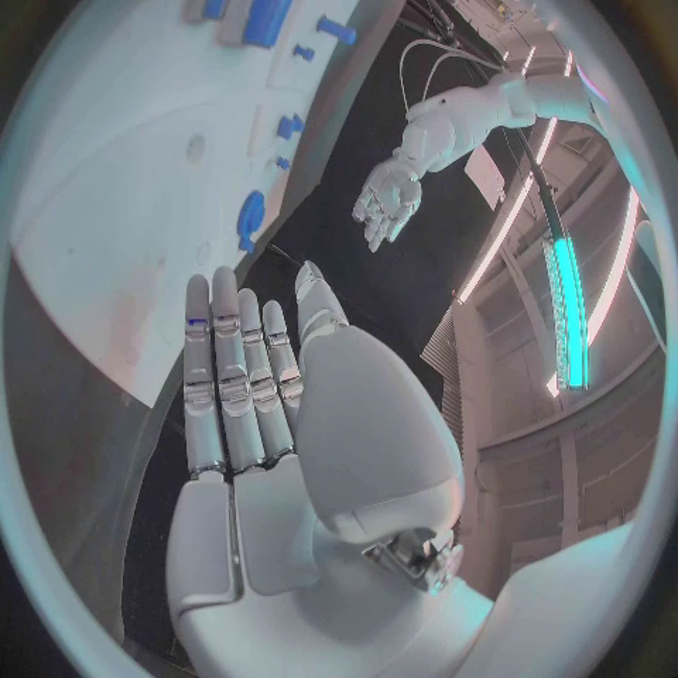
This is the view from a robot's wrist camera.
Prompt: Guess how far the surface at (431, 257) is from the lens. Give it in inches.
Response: 37.4 inches

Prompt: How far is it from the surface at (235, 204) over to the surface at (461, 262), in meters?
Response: 1.185 meters

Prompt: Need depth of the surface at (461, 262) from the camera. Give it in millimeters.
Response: 948 millimeters

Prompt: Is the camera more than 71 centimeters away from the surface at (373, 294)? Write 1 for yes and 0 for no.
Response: 1

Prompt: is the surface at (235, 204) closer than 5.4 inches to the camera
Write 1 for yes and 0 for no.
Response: 0

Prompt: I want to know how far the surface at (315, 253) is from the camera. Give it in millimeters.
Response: 959 millimeters

